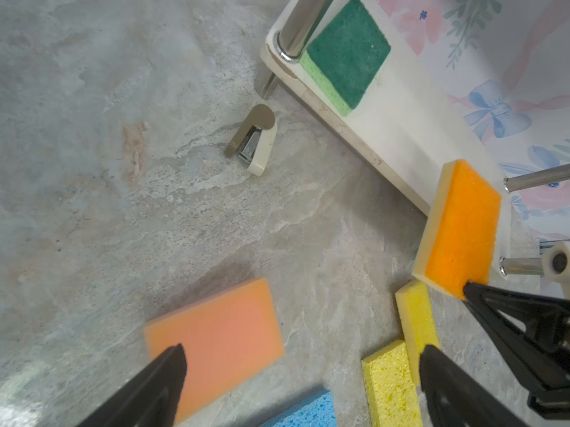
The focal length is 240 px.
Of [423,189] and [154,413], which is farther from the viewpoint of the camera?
[423,189]

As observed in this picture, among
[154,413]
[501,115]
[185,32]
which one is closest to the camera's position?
[154,413]

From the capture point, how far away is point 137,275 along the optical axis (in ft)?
0.688

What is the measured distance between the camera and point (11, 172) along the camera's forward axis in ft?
0.616

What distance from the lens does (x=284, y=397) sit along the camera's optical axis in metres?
0.247

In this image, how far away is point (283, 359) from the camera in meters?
0.254

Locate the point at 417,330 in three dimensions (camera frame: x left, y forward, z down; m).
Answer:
(-0.179, 0.311, 0.147)

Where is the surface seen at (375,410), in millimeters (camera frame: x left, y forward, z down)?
(-110, 281, 222)

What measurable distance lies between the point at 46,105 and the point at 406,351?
44.5 centimetres

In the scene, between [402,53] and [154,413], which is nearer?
[154,413]

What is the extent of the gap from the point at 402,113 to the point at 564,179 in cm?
33.0

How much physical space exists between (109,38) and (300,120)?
0.651ft

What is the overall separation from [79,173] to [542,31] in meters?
0.630

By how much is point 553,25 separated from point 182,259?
1.971ft

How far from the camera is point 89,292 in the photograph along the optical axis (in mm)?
194

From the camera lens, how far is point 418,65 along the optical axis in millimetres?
356

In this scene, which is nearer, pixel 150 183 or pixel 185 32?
pixel 150 183

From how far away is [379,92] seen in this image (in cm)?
29.8

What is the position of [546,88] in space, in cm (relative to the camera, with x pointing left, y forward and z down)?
(-47.1, 41.2, -21.0)

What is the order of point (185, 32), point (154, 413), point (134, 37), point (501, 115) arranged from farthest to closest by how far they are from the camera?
point (501, 115)
point (185, 32)
point (134, 37)
point (154, 413)

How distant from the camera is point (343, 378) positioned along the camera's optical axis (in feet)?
0.926

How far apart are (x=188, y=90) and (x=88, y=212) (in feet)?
0.454

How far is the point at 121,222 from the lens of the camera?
211 mm
